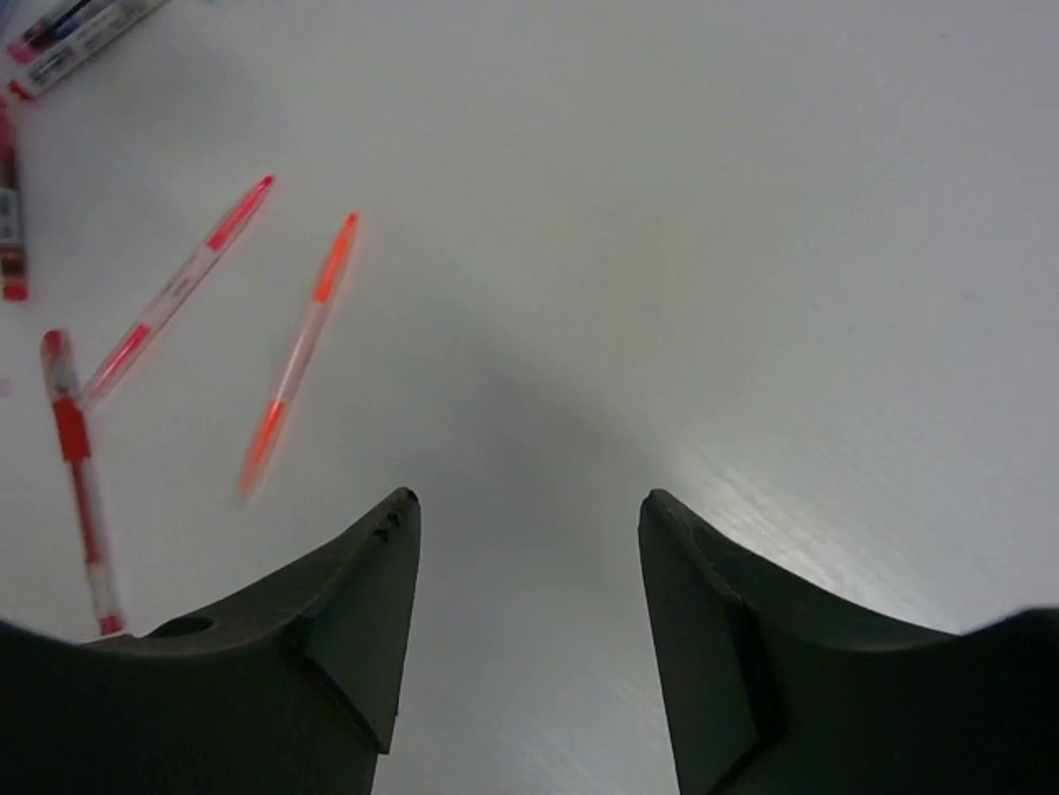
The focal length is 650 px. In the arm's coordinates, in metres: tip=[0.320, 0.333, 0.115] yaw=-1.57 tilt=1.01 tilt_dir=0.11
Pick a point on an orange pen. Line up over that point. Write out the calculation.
Orange pen: pixel (298, 356)
Spot straight below the gripper: (582, 505)
Gap right in the picture ≈ -0.128 m
Gap up in the picture ≈ 0.068 m
Picture right, in the arm's axes = (cos(yaw), sin(yaw)) = (cos(-1.57), sin(-1.57)) = (0.001, -1.000)
Picture up, in the arm's axes = (-sin(yaw), cos(yaw)) = (1.000, 0.001)
Move = gap right × picture right + gap up × picture up = -0.128 × (0.001, -1.000) + 0.068 × (1.000, 0.001) = (0.068, 0.128) m
Target = tip + move = (0.320, 0.333) + (0.068, 0.128) = (0.388, 0.461) m
Length of the move = √(0.068² + 0.128²) = 0.145 m
Lined up before the move (within 0.02 m)? 0.145 ≥ 0.02, so no
